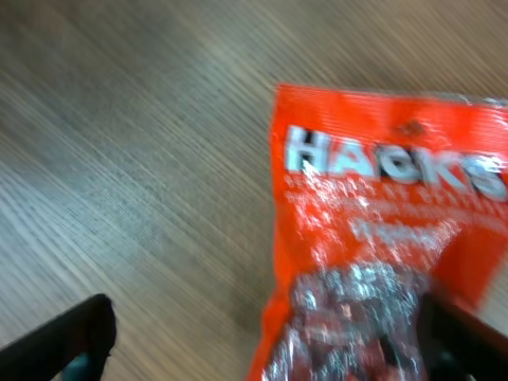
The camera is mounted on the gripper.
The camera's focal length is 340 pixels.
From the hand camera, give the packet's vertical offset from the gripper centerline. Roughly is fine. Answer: 2 cm up
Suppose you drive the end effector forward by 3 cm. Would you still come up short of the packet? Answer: yep
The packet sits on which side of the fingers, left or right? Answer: right
